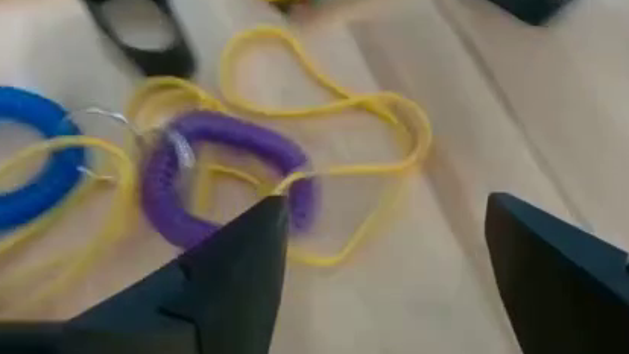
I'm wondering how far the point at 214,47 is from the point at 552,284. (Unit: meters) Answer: 0.15 meters
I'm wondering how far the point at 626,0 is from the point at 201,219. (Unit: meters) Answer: 0.22 meters
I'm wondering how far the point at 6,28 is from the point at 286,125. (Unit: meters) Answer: 0.11 meters
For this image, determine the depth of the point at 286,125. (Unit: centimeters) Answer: 18 centimeters
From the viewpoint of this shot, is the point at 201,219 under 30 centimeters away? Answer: yes
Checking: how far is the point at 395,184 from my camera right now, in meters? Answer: 0.17 meters
